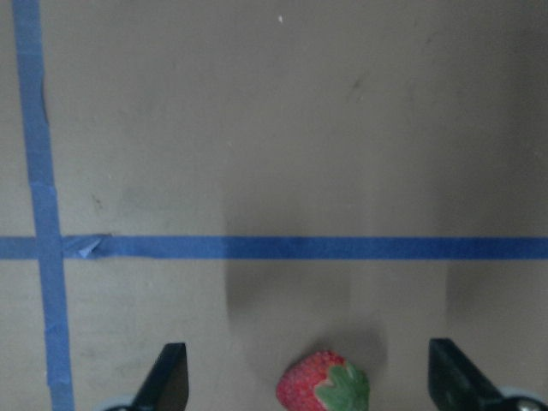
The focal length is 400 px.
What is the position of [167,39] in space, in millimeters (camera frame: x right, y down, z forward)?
(-41, -64, 151)

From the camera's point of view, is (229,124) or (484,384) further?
(229,124)

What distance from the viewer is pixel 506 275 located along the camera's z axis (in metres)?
0.171

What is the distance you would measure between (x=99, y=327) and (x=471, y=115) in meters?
0.178

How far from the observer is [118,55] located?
0.152 m

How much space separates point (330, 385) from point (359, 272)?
46mm

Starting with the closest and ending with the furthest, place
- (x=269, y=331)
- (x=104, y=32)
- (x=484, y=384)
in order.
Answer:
(x=484, y=384), (x=104, y=32), (x=269, y=331)

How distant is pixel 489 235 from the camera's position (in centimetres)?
16.8

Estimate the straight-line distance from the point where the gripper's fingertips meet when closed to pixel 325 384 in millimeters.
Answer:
15

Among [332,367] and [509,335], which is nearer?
[332,367]

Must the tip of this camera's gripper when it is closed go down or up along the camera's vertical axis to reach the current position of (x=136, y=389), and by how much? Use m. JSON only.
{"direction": "down", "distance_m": 0.023}

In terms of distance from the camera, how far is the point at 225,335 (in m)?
0.173

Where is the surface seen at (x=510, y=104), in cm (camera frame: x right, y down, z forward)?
(9.4, -4.1, 15.9)

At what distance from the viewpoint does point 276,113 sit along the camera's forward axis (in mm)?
157

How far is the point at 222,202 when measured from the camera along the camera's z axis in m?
0.163

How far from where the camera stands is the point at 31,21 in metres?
0.149

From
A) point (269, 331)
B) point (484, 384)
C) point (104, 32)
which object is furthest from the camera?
point (269, 331)

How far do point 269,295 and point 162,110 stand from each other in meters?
0.088

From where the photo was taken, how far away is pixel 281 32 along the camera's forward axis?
0.498 ft

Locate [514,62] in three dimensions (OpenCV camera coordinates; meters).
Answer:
(0.094, -0.057, 0.156)

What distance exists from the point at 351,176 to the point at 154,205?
8.1 cm

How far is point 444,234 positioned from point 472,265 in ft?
0.062

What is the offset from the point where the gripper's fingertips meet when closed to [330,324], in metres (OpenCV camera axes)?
(0.012, -0.006, 0.013)

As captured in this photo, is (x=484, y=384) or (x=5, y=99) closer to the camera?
(x=484, y=384)

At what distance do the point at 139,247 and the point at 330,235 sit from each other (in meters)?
0.080

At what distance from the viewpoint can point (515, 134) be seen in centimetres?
16.1

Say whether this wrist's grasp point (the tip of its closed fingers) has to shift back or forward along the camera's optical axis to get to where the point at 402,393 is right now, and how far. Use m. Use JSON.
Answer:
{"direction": "forward", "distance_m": 0.020}
